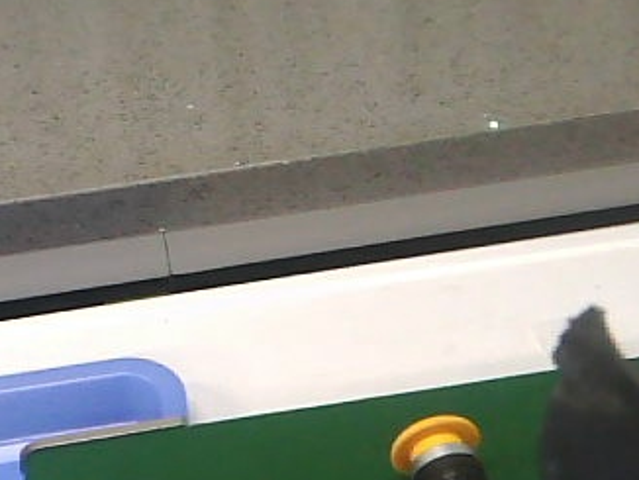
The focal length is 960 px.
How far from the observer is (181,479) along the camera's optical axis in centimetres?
43.3

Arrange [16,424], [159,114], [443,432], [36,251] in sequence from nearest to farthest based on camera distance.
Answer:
[443,432]
[16,424]
[36,251]
[159,114]

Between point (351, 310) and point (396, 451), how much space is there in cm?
20.1

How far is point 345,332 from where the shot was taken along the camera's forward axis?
600 millimetres

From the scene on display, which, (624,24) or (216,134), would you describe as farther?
(624,24)

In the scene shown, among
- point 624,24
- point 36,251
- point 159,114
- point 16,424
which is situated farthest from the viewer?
point 624,24

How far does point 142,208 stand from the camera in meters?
0.585

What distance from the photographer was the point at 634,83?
62.7cm

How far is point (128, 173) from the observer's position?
58.1 centimetres

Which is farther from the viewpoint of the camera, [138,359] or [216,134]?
[216,134]

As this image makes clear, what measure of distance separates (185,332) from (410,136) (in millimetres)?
186

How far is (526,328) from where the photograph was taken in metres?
0.599

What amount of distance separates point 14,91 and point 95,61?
6.4 centimetres

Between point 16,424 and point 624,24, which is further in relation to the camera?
point 624,24

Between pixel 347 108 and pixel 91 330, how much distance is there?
8.64 inches

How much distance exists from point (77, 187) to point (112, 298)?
0.095 meters

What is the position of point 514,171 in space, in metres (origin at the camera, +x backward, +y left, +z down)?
(-0.622, -0.122, -0.044)

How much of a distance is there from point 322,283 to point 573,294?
0.155 metres

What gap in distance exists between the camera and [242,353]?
0.587 m

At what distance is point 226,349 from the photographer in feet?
1.936

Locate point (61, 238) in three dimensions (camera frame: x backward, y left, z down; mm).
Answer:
(-587, 160, -1)

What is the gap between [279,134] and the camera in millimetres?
607

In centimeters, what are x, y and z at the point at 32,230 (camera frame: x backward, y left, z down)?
(-57.8, 17.7, -0.6)
